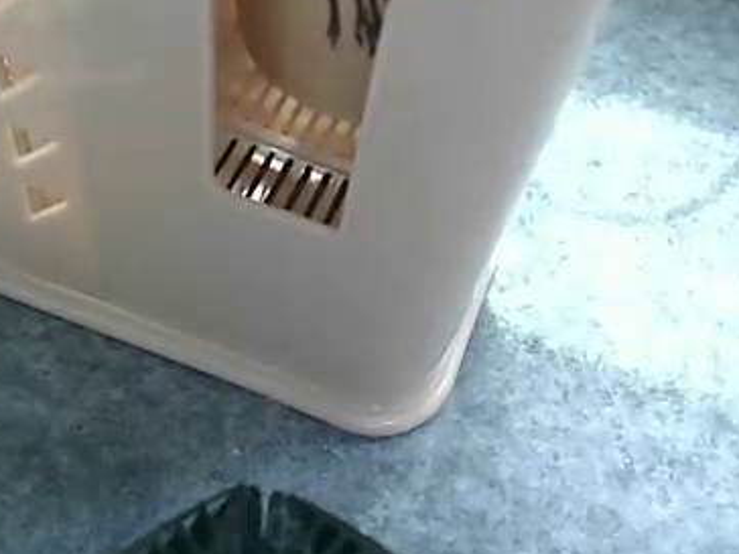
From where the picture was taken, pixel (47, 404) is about 7.0 inches away.
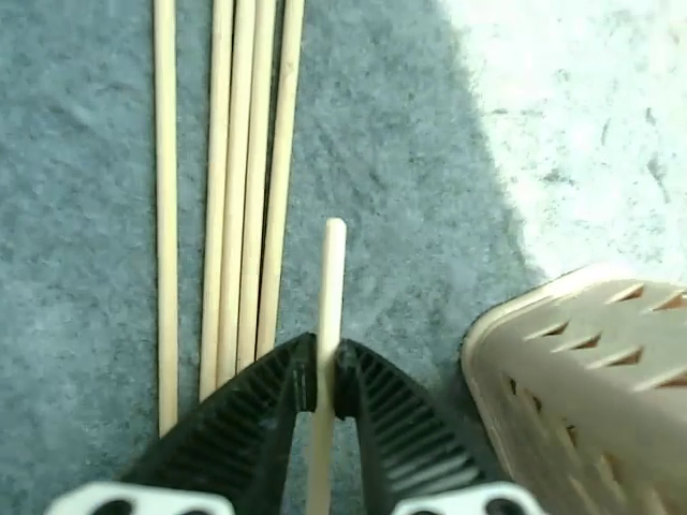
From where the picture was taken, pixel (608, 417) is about 3.8 inches away.
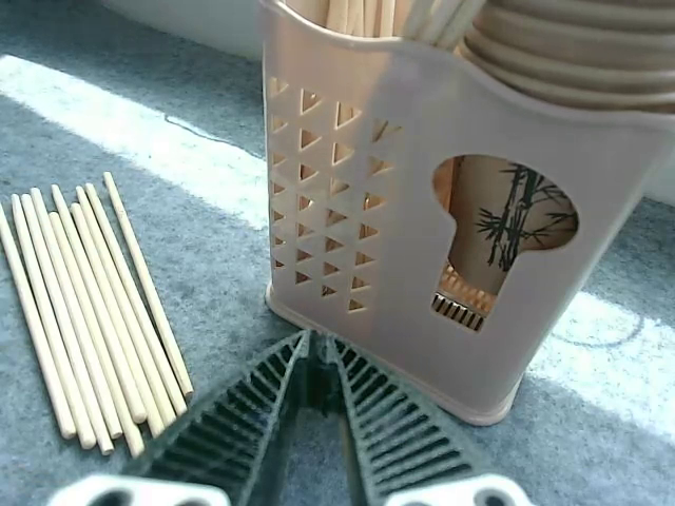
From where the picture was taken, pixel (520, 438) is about 8.7 inches away.
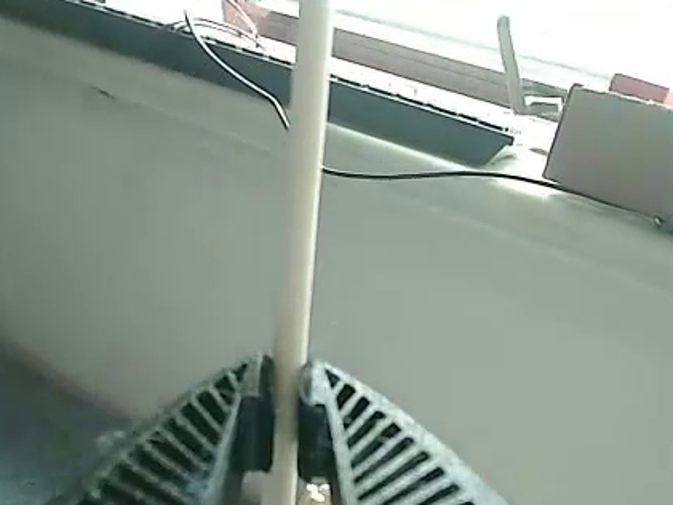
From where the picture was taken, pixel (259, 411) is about 4.6 inches away.
